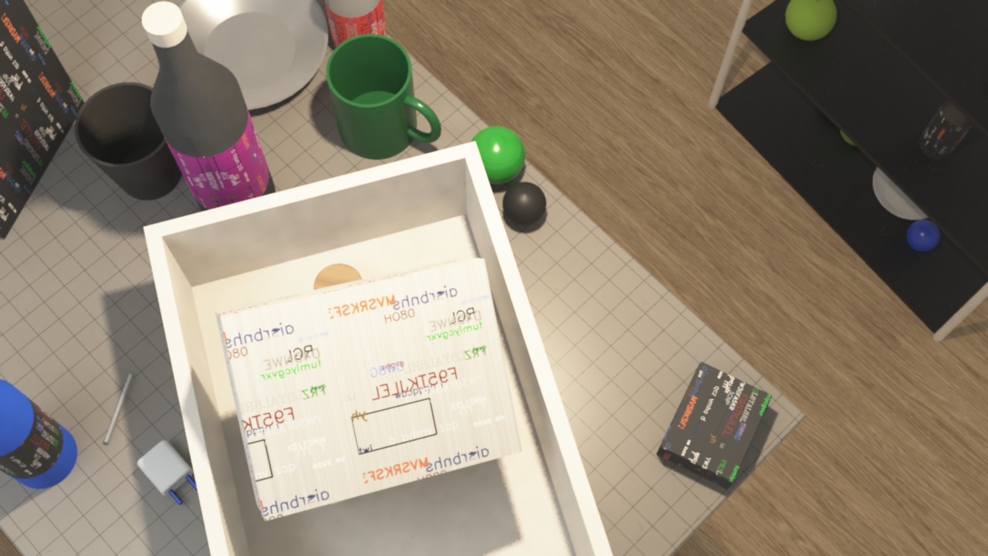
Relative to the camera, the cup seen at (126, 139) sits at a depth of 118.1 centimeters.
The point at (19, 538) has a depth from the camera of 105.4 centimeters.
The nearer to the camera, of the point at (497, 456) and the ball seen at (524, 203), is the point at (497, 456).
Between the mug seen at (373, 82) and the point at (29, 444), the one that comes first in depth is the point at (29, 444).
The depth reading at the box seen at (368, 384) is 93.6 centimeters.
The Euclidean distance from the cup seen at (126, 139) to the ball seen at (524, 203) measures 39.9 centimeters.
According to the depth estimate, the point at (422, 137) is 117.7 centimeters from the camera.
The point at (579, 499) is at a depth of 95.1 centimeters.
